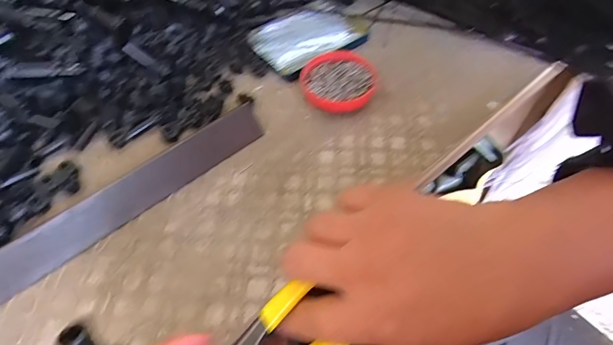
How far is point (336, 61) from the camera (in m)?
0.400
